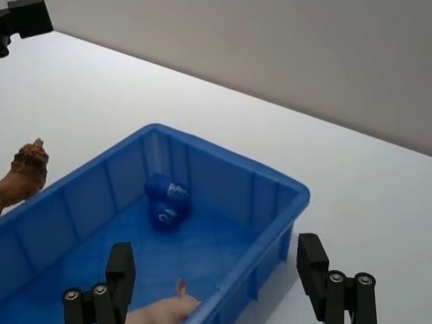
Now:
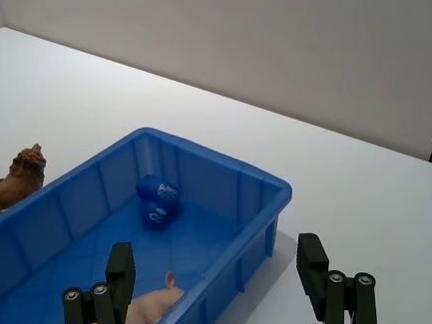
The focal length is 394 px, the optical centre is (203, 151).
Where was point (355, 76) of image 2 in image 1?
[374, 72]
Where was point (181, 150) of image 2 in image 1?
[192, 148]
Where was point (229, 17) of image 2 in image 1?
[242, 8]
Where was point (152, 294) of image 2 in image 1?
[162, 302]
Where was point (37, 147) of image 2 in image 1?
[39, 141]
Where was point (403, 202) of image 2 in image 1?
[423, 206]
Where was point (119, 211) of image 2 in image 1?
[126, 211]
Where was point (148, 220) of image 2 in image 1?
[157, 222]
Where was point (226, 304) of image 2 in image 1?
[240, 313]
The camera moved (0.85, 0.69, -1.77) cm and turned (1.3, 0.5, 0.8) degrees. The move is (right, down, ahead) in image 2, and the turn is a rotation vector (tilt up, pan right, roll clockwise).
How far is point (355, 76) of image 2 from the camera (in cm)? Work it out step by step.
Match in image 1: (374, 72)
Lens distortion: small
Without the rotation = (374, 72) rotated by (-1.3, -0.5, -0.8) degrees = (368, 79)
Shift in x = 368 - 355 = 13 px
Pixels from centre = 368 - 203 = 165 px
Depth = (focal length × move right - pixels from centre × move ahead) / shift = (394 × 0.85 - 165 × (-1.77)) / 13 = (334.9 - (-292.05)) / 13 = 626.95 / 13 = 48.2 cm
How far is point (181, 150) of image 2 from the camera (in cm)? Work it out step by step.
Match in image 1: (192, 148)
Lens distortion: small
Without the rotation = (192, 148) rotated by (-1.3, -0.5, -0.8) degrees = (189, 157)
Shift in x = 189 - 181 = 8 px, too small to triangulate
Depth by eye ≈ 39.1 cm
